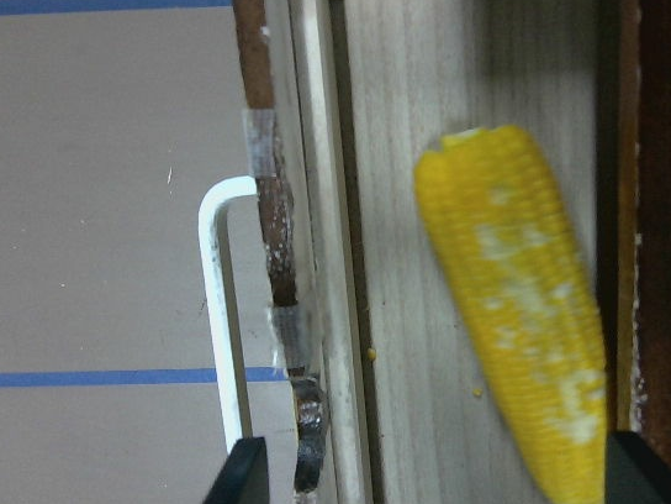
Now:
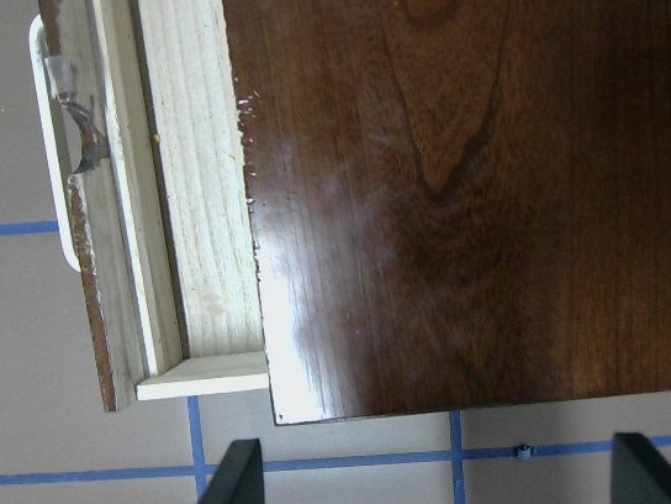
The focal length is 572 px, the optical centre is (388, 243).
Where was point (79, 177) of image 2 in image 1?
[312, 497]
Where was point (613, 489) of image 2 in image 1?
on the gripper
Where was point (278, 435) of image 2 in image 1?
out of view
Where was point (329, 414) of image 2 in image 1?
out of view
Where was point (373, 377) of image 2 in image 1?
out of view
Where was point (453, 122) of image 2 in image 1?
out of view
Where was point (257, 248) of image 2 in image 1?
out of view
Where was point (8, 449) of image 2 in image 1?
out of view
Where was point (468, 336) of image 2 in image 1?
out of view
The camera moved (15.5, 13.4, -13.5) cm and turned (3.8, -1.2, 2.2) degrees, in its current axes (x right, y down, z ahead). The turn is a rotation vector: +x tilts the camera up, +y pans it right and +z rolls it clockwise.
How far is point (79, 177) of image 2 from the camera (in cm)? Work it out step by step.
Match in image 1: (312, 497)
Lens distortion: small
With the camera's turn undone = (312, 497) rotated by (-3.8, 1.2, -2.2) degrees = (333, 546)
Shift in y = 546 − 177 = 369 px
Pixels from centre = 546 − 243 = 303 px
Depth = (focal length × move down − pixels from centre × move ahead) ÷ shift = (572 × 13.4 − 303 × (-13.5)) ÷ 369 = (7664.8 − (-4090.5)) ÷ 369 = 11755.3 ÷ 369 = 31.9 cm
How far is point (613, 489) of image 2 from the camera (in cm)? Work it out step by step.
Match in image 1: it moves with the camera, so can't triangulate
Estimated depth ≈ 14.5 cm
